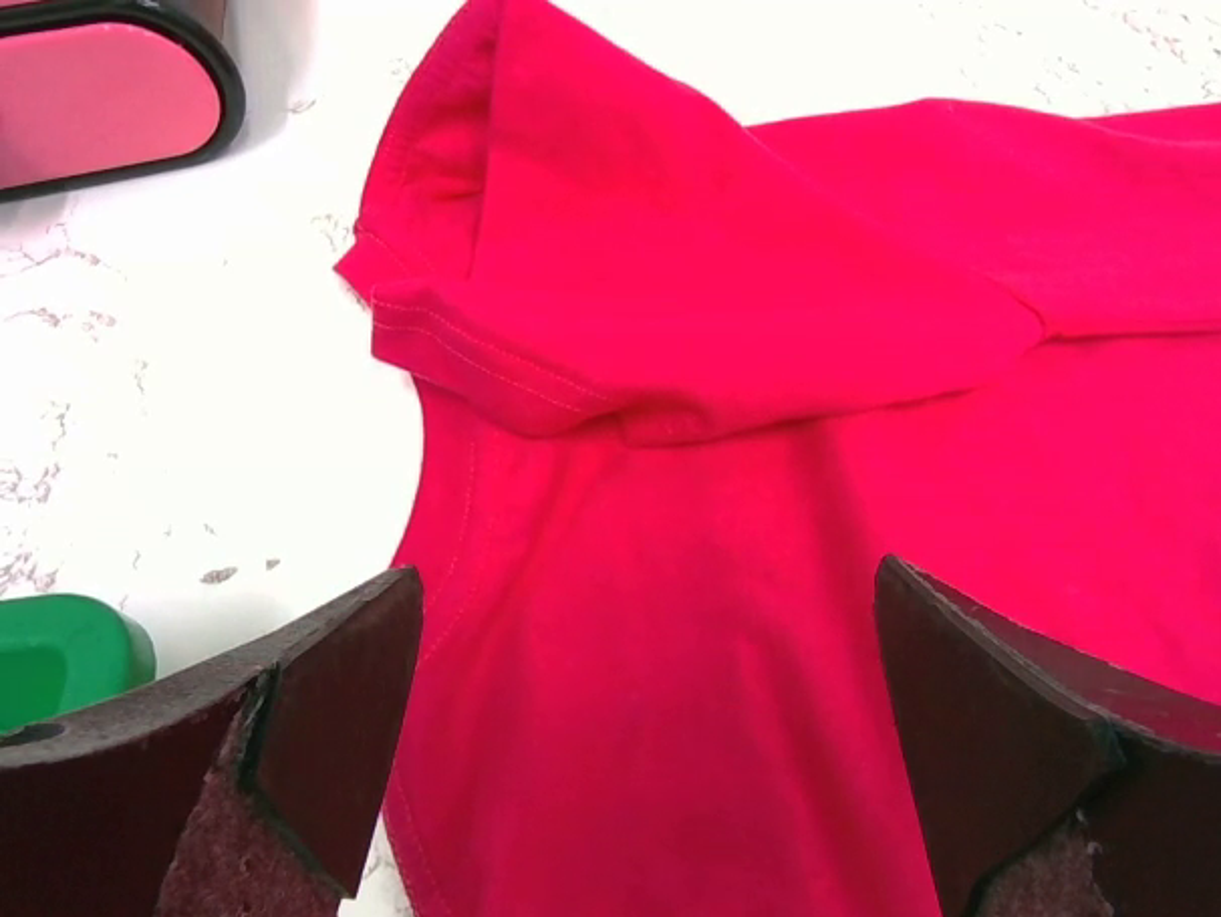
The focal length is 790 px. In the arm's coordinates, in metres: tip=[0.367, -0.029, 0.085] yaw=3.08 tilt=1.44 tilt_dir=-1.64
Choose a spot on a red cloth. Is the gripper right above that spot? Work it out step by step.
Red cloth: at (728, 363)
Going straight down, the gripper lands at: (654, 695)
Error right in the picture ≈ 0.022 m
Error up in the picture ≈ 0.087 m
Picture right, in the arm's axes = (cos(yaw), sin(yaw)) = (cos(3.08), sin(3.08)) = (-0.998, 0.062)
Picture up, in the arm's axes = (-sin(yaw), cos(yaw)) = (-0.062, -0.998)
Move = error right * picture right + error up * picture up = 0.022 * (-0.998, 0.062) + 0.087 * (-0.062, -0.998) = (-0.027, -0.085) m
Target = tip + move = (0.367, -0.029) + (-0.027, -0.085) = (0.340, -0.114) m
Length of the move = sqrt((-0.027)^2 + (-0.085)^2) = 0.089 m
Lined up (within 0.02 m)? 0.089 >= 0.02, so no
